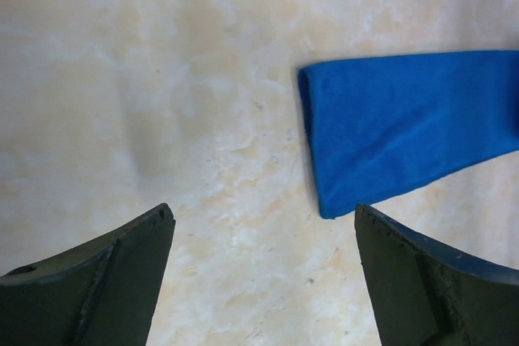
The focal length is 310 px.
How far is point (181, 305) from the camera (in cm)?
24.4
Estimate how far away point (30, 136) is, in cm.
18.5
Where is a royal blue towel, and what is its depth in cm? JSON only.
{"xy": [414, 115], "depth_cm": 34.7}
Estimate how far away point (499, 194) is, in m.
0.47
